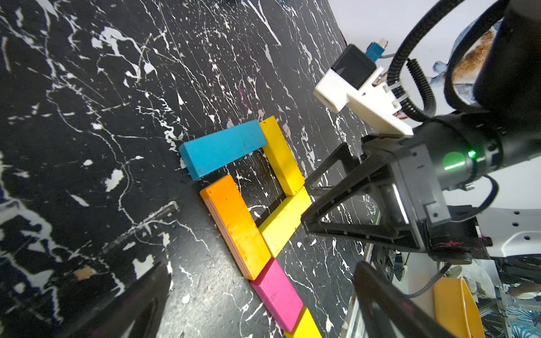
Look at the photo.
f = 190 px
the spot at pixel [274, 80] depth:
10.7 inches.
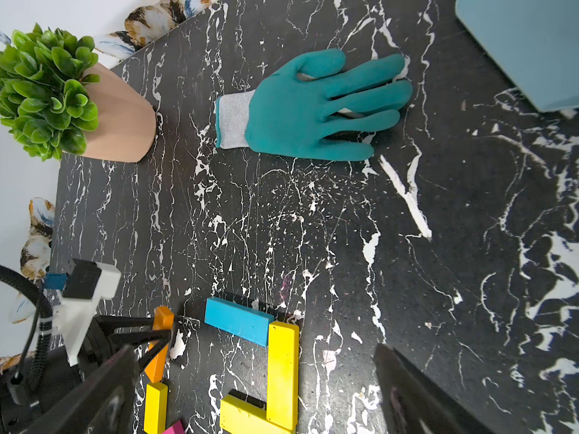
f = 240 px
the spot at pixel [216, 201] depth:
13.0 inches.
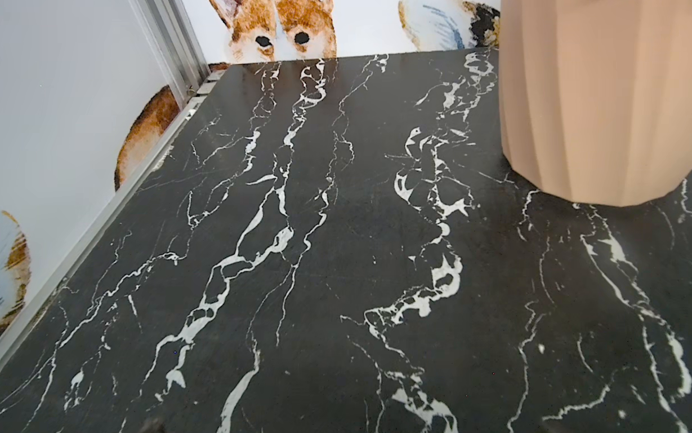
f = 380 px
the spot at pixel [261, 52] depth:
18.0 inches.
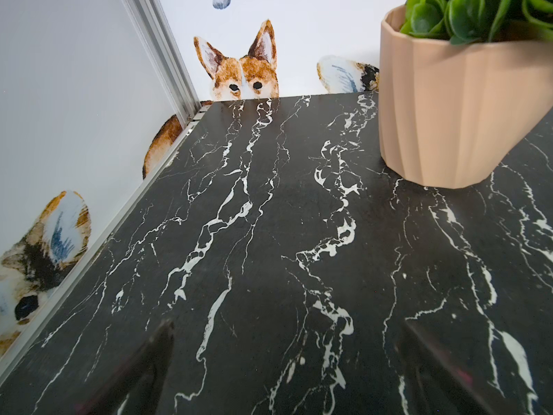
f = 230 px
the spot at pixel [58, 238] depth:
11.1 inches.
